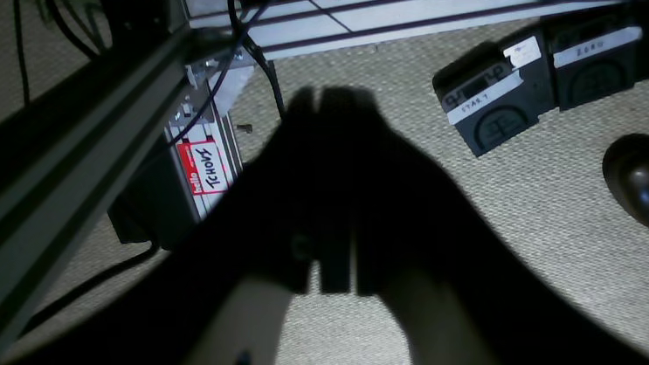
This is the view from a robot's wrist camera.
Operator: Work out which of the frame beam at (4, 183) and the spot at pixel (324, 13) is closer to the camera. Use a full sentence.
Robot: In the comparison between the frame beam at (4, 183) and the spot at pixel (324, 13), the closer to the camera is the frame beam at (4, 183).
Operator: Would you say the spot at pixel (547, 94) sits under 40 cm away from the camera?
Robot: no
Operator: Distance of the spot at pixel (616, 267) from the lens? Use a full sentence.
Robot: The range from the camera to the spot at pixel (616, 267) is 78.1 cm.
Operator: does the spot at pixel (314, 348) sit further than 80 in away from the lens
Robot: no
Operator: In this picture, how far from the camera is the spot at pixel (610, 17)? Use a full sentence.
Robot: Measured from the camera, the spot at pixel (610, 17) is 52.0 cm away.
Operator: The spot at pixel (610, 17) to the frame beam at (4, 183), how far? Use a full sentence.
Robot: A string stretched from the spot at pixel (610, 17) to the frame beam at (4, 183) would measure 58.7 cm.
